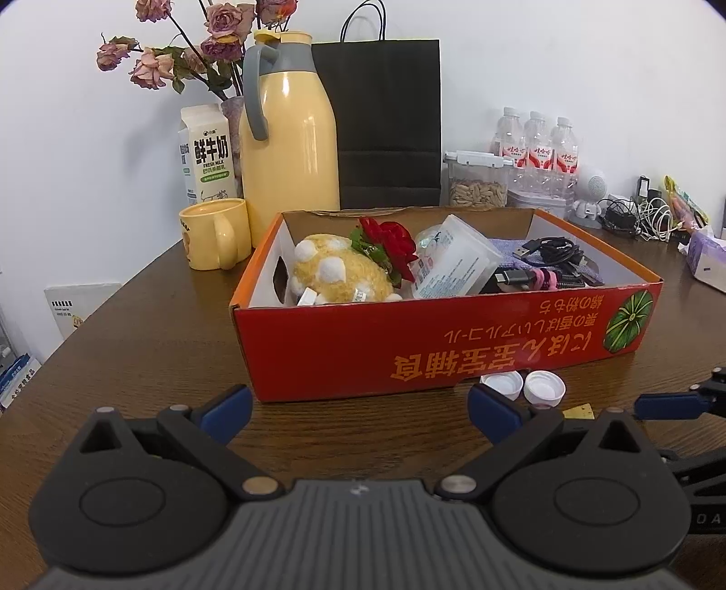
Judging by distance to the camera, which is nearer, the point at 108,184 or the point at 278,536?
the point at 278,536

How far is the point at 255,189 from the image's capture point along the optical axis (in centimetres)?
41.7

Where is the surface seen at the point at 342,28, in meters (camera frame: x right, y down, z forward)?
(-0.034, -0.524, 0.489)

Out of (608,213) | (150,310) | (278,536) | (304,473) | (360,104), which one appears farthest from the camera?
(608,213)

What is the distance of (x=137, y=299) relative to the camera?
348mm

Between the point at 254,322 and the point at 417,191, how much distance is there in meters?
0.444

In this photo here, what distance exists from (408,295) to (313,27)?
1.937ft

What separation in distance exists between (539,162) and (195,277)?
63.5 cm

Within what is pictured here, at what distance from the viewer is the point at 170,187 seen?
0.651 m

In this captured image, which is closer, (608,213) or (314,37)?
(314,37)

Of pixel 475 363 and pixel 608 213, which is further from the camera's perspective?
pixel 608 213

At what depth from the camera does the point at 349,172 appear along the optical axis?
538mm

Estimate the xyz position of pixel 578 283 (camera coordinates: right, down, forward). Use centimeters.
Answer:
(18.4, -1.6, 24.4)

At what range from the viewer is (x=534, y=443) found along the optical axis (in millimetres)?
71

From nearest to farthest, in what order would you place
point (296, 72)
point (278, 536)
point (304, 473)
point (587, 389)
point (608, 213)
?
1. point (278, 536)
2. point (304, 473)
3. point (587, 389)
4. point (296, 72)
5. point (608, 213)

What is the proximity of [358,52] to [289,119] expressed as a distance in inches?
8.40

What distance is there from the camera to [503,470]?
0.062 m

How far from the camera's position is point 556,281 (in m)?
0.236

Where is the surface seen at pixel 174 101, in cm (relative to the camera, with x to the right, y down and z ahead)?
(-40.3, -43.8, 55.7)

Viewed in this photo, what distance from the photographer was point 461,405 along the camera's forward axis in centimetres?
20.3

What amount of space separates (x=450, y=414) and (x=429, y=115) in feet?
1.541

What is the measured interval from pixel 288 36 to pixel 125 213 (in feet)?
2.005

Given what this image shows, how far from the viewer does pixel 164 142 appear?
0.601m
